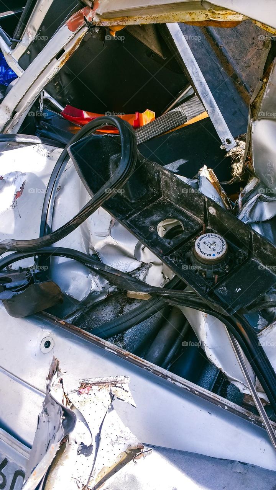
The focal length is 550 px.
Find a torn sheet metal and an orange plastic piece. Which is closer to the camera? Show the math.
Torn sheet metal: pixel (217, 347), depth: about 82.8 cm
Orange plastic piece: pixel (91, 116), depth: about 139.9 cm
Compare the depths: 82.8 < 139.9
Closer to the camera: torn sheet metal
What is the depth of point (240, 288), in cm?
81.5
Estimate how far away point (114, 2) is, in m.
0.902
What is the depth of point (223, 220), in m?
0.870
